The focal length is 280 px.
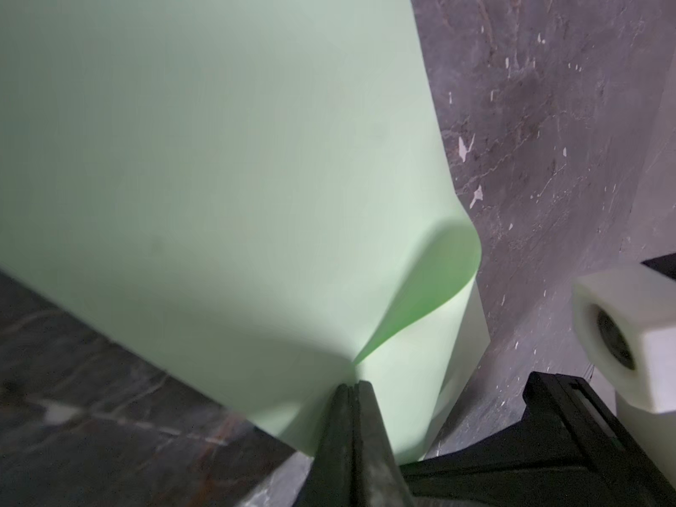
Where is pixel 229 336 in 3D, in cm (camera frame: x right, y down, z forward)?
(-2.5, 1.8, 6.8)

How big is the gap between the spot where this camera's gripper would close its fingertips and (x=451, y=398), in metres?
0.086

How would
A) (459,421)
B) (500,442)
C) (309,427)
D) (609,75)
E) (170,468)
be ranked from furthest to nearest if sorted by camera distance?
(609,75) > (459,421) > (500,442) > (309,427) > (170,468)

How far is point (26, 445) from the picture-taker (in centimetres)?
5.2

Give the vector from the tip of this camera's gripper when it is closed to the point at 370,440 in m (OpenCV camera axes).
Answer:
(0.004, -0.003, -0.023)

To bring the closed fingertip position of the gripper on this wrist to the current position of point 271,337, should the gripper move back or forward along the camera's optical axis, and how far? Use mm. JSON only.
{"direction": "back", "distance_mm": 22}

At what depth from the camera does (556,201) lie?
0.615 feet

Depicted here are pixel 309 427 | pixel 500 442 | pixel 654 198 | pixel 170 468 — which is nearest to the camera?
pixel 170 468

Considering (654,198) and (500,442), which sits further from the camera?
(654,198)

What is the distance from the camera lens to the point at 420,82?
84 millimetres

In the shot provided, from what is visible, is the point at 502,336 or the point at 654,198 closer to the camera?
the point at 502,336

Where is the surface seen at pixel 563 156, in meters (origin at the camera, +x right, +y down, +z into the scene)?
(0.149, -0.060, 0.176)

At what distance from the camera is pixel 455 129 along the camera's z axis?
10.0 cm

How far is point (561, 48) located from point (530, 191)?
7.0cm

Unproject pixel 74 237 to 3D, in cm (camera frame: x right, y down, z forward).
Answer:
(-4.2, -0.3, 4.8)

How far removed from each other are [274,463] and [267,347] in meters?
0.038

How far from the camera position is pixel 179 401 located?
6.5 cm

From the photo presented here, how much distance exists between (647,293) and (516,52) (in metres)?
0.098

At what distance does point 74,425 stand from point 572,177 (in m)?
0.277

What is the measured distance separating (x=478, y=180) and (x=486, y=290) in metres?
0.061

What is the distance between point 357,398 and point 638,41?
36.4cm

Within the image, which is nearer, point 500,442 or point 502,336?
point 500,442

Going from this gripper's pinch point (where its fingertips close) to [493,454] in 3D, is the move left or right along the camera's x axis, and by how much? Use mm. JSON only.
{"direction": "right", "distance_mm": 60}

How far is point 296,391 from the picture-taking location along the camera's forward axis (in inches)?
3.31

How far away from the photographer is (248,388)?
0.074 metres

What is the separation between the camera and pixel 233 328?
6.8cm

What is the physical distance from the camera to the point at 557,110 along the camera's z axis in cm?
15.3
